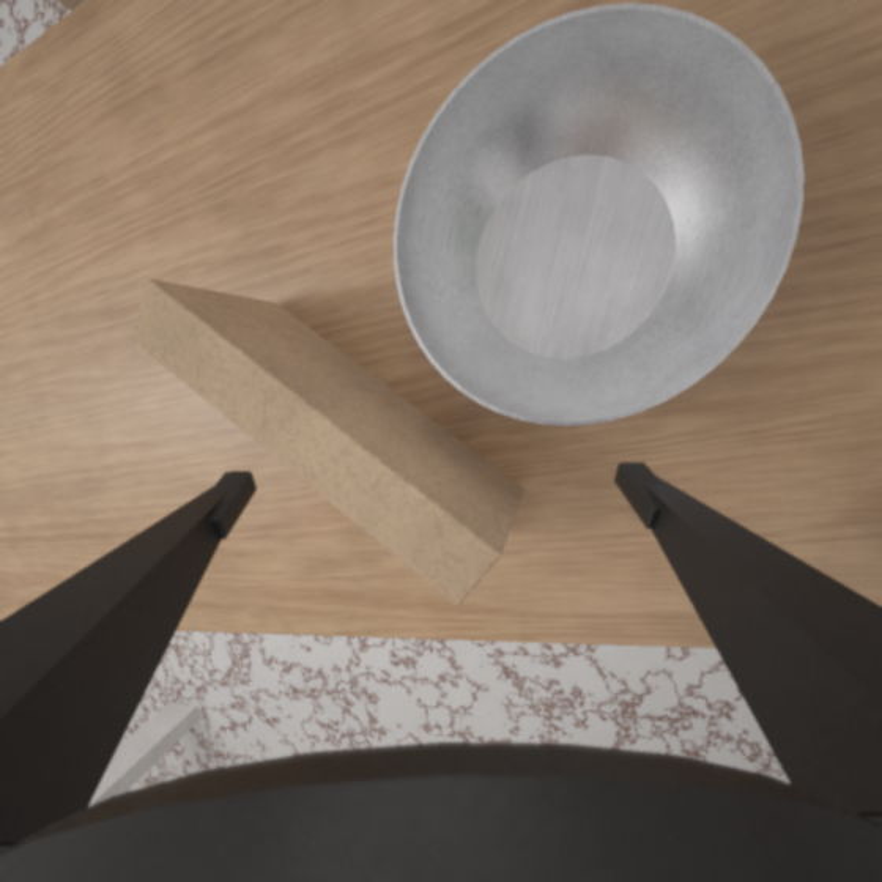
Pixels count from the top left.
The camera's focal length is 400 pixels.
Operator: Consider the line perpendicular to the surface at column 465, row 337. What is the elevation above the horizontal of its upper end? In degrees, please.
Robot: 39
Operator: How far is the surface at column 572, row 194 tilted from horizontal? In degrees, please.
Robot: 0
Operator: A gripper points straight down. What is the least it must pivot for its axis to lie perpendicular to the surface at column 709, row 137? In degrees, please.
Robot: 54
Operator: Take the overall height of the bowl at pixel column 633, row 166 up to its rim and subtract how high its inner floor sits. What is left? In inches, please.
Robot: 2.0
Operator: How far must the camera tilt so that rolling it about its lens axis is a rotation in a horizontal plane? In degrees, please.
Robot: 21
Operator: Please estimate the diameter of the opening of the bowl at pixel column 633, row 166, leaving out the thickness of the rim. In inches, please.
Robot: 6.9
